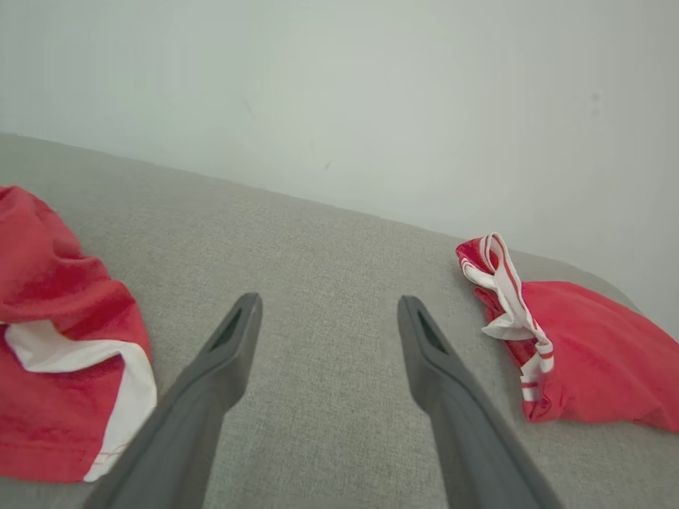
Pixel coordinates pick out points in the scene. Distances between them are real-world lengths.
the spot at (523,337) ↔ the spot at (561,406) distance: 6.3 cm
nearer the camera, the spot at (561,406) or the spot at (523,337): The spot at (561,406)
camera-to-spot at (52,100) distance: 67.2 cm
the spot at (381,66) depth (from camera): 57.2 cm
